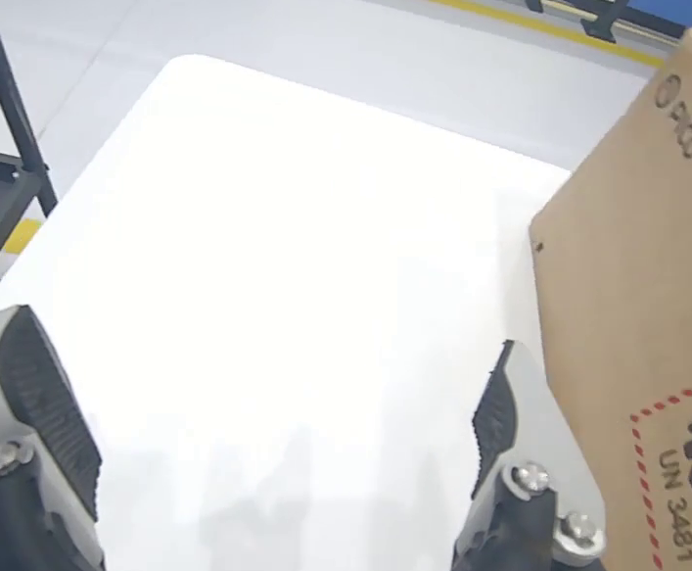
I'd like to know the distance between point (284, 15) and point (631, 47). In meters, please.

1.568

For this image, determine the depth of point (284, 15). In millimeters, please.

1678

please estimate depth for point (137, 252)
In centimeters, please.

30.3

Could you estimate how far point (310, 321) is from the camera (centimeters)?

30.9

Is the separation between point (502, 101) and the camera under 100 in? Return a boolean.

True

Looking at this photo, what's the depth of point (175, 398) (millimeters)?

256

